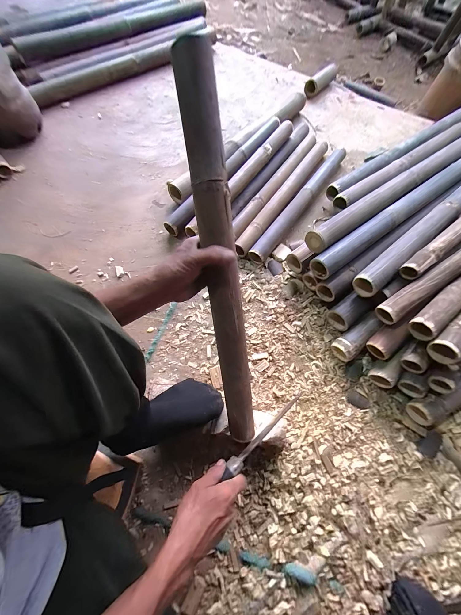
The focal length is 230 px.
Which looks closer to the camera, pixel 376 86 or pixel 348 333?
pixel 348 333

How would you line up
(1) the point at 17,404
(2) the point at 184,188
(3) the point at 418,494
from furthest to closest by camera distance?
(2) the point at 184,188 > (3) the point at 418,494 > (1) the point at 17,404

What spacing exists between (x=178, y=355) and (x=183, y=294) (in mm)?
289

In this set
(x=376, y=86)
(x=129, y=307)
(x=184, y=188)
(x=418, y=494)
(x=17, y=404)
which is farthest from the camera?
(x=376, y=86)

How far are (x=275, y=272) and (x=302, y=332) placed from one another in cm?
21.0

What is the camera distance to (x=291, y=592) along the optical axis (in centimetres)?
43.6

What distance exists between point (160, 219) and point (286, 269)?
468 mm

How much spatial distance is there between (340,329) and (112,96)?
1.366m

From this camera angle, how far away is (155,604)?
0.267 metres

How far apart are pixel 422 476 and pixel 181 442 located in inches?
21.75

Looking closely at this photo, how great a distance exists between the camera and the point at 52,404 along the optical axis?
16.3 cm

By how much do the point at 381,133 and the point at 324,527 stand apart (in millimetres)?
1479

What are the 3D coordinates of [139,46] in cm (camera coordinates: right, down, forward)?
(-47.2, -135.8, 118.7)

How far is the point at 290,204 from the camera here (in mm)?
798

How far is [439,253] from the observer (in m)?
0.572

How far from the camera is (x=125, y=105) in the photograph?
101.7cm

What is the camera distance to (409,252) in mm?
593

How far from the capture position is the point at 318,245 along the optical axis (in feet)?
2.008

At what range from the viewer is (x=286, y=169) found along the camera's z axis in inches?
34.58

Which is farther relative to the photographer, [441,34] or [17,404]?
[441,34]

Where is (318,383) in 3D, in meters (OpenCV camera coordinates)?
(0.227, 0.196, 0.591)

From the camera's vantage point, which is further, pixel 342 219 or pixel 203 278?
pixel 342 219

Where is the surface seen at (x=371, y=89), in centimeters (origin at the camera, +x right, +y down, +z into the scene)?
(95.8, -147.9, 154.4)
